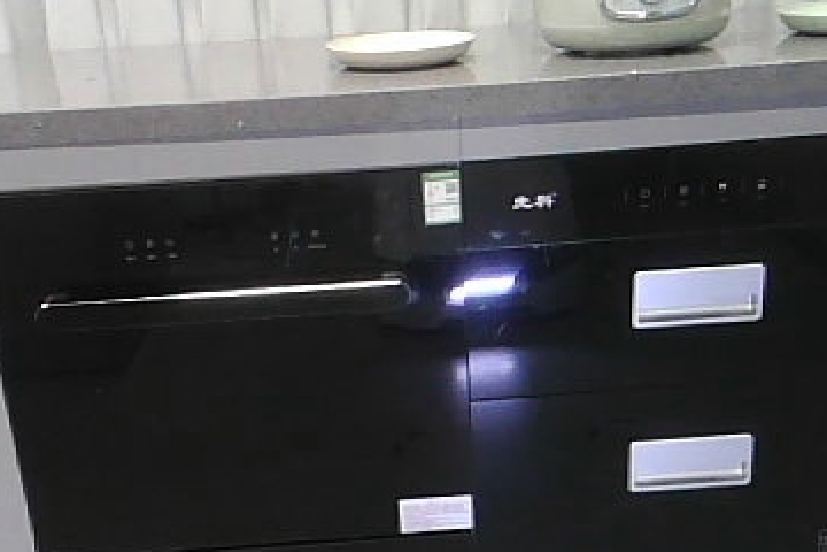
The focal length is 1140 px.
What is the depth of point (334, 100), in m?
1.306
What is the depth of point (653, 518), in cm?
155.6
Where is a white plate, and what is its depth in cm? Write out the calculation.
Location: (405, 47)
Edges: (332, 54), (469, 45)
Span in the image = √((469 − 332)² + (54 − 45)²) = 137 px
Physical span ≈ 17.5 cm
Distance from the camera = focal length × physical span ÷ span in the image = 1140 × 17.5 ÷ 137 = 145.6 cm
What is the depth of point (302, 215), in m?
1.364
